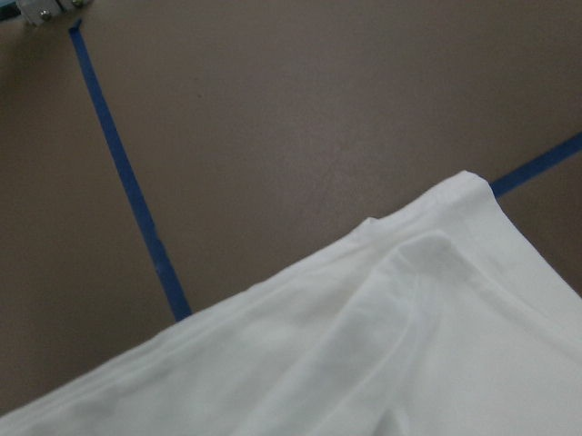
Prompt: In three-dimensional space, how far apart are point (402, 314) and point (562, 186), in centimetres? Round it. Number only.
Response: 13

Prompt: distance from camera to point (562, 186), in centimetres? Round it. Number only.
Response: 24

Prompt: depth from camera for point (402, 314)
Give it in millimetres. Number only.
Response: 214

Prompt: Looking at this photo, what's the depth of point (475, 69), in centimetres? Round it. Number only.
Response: 30

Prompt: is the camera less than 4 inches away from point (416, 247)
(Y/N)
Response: N.

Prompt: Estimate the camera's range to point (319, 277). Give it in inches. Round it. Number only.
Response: 9

